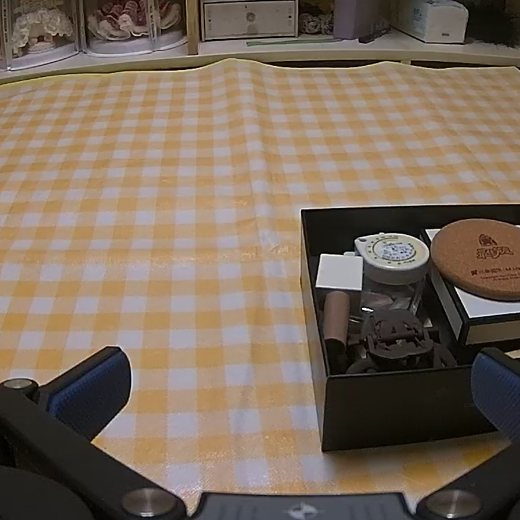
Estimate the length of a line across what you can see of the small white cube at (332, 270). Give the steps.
Physical size ≈ 3.2 cm
Edge pixels: (316, 269), (362, 273)
Apparent size = √((362 - 316)² + (273 - 269)²) = 46 px
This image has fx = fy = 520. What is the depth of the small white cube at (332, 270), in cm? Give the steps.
Depth = focal length × physical size / apparent size = 520 × 3.2 / 46 = 36.2 cm
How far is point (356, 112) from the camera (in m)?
0.689
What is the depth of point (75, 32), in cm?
82.2
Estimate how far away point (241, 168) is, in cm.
56.5
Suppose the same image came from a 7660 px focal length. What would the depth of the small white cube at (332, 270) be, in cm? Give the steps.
Depth = focal length × physical size / apparent size = 7660 × 3.2 / 46 = 532.9 cm
